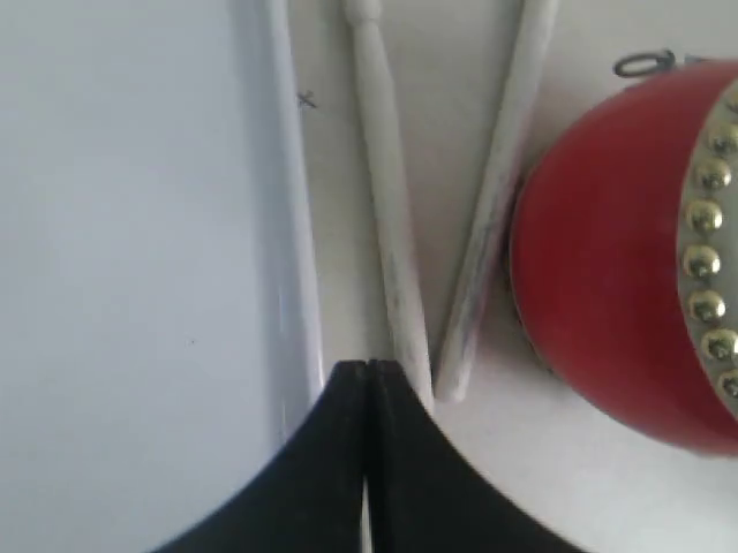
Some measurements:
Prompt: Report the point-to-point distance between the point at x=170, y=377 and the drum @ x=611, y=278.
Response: approximately 153 millimeters

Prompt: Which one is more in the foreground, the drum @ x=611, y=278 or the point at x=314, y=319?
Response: the drum @ x=611, y=278

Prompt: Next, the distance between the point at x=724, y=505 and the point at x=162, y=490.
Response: approximately 269 millimeters

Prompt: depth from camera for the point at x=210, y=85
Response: approximately 209 millimeters

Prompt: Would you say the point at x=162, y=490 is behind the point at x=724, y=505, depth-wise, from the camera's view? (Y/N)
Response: N

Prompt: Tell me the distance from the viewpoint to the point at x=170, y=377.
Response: approximately 201 millimeters

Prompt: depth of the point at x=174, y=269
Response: approximately 203 millimeters

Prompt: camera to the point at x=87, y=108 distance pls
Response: approximately 195 millimeters

